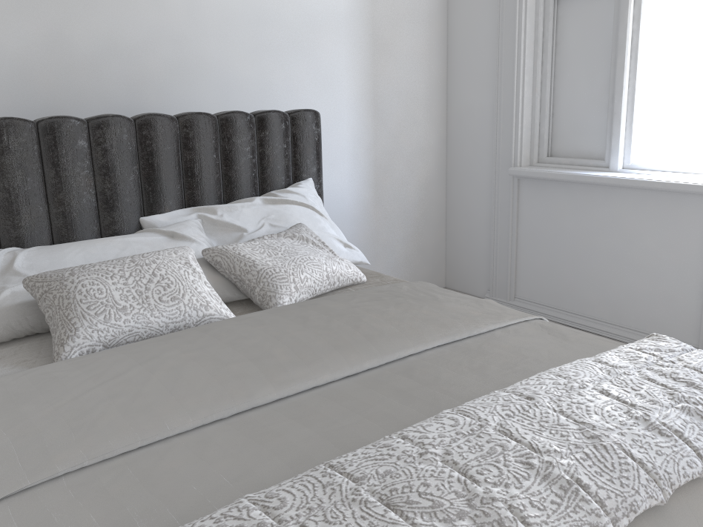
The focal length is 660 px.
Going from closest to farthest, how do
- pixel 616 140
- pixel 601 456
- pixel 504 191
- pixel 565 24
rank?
pixel 601 456 → pixel 616 140 → pixel 565 24 → pixel 504 191

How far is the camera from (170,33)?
2962 mm

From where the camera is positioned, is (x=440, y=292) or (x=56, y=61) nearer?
(x=440, y=292)

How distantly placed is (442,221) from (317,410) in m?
2.92

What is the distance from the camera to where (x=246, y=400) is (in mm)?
1428

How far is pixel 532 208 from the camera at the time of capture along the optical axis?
3629 millimetres

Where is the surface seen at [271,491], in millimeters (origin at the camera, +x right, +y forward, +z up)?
(-126, 1036, -358)

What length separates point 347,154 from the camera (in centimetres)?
365

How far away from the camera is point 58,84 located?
2731mm

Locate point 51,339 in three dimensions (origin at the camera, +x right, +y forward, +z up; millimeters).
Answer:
(-885, 1953, -223)

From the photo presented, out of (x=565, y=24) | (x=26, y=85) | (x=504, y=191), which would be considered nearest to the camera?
(x=26, y=85)

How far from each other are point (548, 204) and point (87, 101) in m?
2.33

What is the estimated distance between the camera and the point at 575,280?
348cm

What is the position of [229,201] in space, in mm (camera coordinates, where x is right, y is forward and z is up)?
(-507, 2736, 259)

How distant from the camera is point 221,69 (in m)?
3.13

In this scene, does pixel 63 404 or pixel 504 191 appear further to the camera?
pixel 504 191

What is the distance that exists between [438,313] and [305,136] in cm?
130

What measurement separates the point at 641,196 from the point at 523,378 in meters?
1.94

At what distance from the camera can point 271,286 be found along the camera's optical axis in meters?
2.12

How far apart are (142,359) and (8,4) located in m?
1.80

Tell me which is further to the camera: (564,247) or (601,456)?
(564,247)

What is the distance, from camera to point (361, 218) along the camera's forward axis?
149 inches

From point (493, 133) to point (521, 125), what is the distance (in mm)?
206
